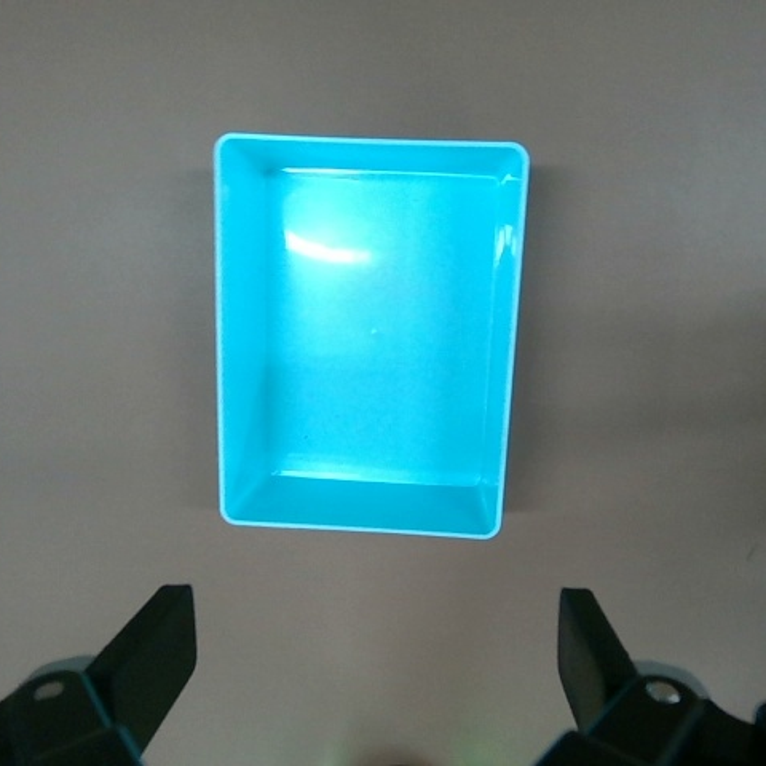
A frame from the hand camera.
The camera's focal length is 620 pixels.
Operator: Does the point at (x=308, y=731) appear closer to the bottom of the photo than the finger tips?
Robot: Yes.
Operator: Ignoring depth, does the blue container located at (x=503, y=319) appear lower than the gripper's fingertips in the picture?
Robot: No.
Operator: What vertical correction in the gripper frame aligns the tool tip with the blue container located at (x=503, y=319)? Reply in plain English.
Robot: The up/down move of the end effector in its own frame that lines it up with the blue container located at (x=503, y=319) is 9.0 centimeters up.
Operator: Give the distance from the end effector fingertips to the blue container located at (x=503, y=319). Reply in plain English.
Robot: The blue container located at (x=503, y=319) is 40.5 centimeters away.
